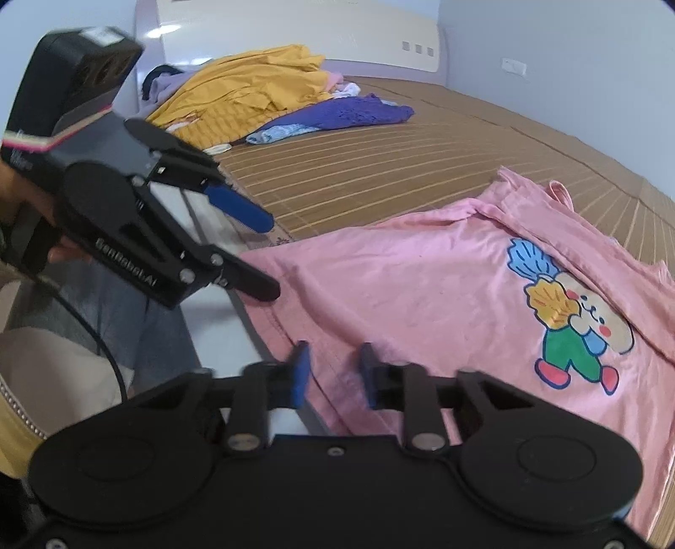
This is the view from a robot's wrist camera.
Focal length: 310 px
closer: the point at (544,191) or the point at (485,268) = The point at (485,268)
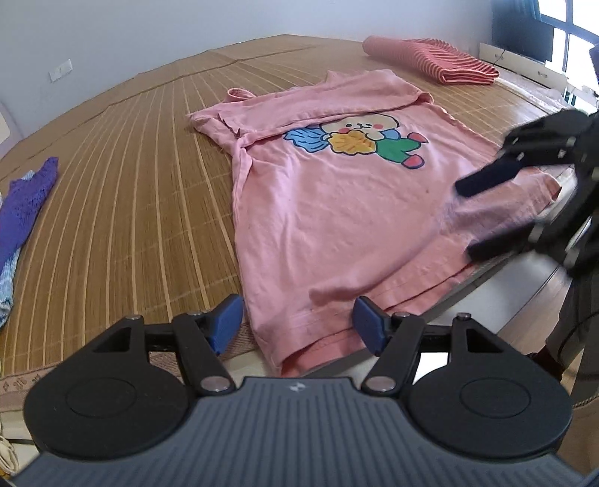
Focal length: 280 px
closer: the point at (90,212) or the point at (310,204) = The point at (310,204)
